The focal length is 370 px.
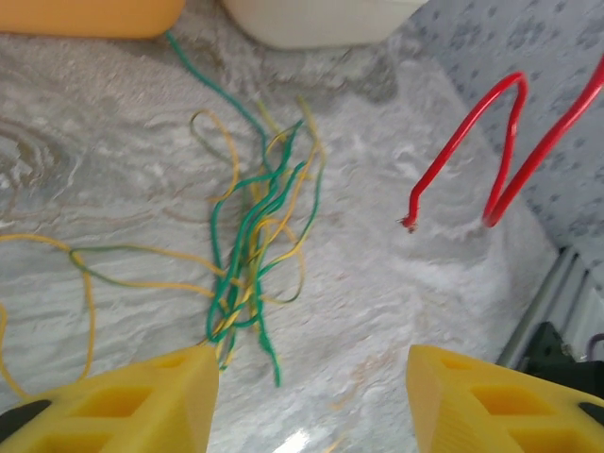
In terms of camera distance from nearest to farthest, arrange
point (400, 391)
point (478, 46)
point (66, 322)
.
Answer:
point (66, 322)
point (400, 391)
point (478, 46)

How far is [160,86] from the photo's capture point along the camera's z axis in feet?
0.841

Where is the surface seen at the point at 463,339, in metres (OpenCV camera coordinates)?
(0.142, 0.101, 0.332)

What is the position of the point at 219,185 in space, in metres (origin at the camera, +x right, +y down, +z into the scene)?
(-0.059, -0.028, 0.252)

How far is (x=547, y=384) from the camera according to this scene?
0.230ft

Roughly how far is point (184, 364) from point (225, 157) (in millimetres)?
204

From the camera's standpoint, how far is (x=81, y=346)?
0.173 m

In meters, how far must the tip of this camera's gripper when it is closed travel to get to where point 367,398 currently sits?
0.182

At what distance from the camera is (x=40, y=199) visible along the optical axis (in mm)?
187

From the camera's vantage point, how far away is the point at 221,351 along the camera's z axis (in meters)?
0.209

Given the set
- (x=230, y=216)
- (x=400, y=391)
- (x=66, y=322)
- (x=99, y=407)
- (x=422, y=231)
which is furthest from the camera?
(x=422, y=231)

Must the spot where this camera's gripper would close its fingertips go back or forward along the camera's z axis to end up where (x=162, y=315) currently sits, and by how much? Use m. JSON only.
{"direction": "forward", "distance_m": 0.106}

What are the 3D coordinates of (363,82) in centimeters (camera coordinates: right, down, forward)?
(6.3, -16.0, 40.8)

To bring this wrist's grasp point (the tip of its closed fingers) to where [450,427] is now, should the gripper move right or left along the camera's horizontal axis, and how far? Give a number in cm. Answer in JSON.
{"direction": "right", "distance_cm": 2.5}

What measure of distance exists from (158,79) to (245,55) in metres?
0.092

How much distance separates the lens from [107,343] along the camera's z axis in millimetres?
179

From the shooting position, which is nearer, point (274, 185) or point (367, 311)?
point (274, 185)

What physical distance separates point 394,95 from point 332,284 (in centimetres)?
27.2

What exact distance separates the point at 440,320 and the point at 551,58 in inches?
17.10

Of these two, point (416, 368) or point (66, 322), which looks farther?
point (66, 322)

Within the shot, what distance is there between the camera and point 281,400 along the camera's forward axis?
0.217 metres

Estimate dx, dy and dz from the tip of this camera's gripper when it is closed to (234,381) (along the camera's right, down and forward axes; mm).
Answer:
(-42, 51, 113)

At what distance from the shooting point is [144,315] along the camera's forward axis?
19.4 centimetres

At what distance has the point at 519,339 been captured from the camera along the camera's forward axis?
0.383m

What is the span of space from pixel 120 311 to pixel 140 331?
0.047 feet

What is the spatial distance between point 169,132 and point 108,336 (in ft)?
0.438

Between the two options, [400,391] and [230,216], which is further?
[400,391]
